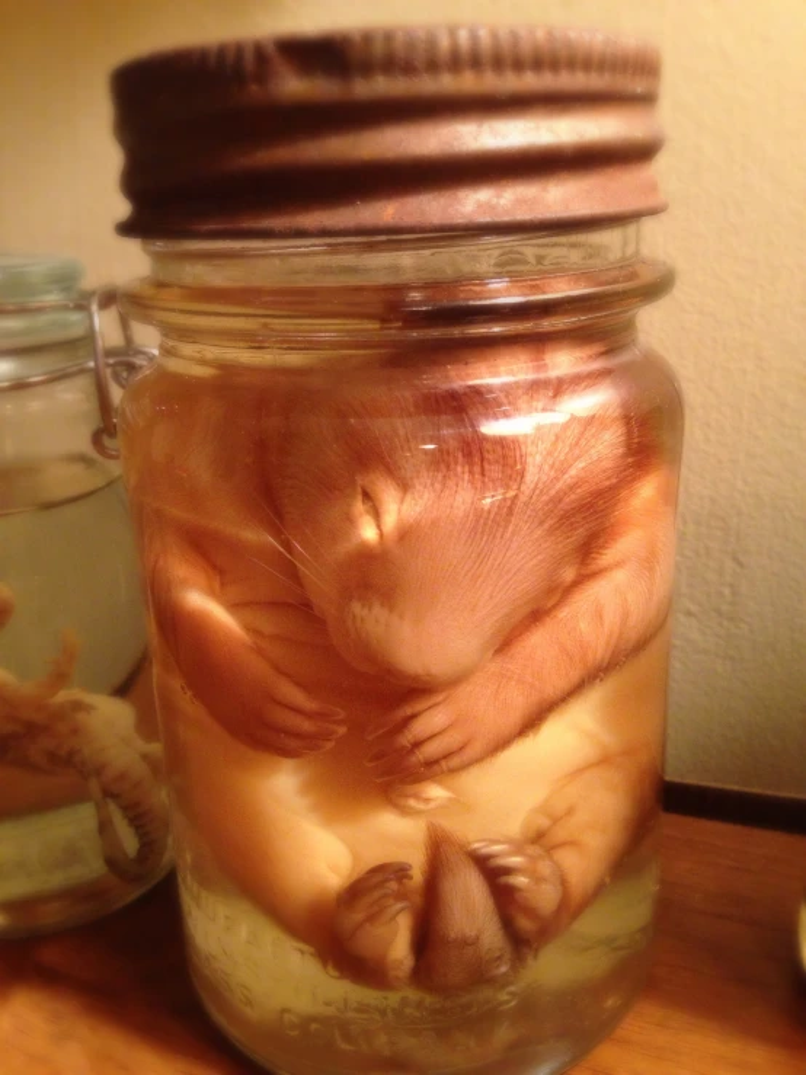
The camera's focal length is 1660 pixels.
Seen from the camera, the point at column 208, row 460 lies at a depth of 244 millimeters.
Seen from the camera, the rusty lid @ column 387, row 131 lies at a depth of 213 millimeters.
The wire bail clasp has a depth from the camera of 307 millimeters.
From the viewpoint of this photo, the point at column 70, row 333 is 301 millimeters away.
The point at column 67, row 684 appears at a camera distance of 310 millimeters.
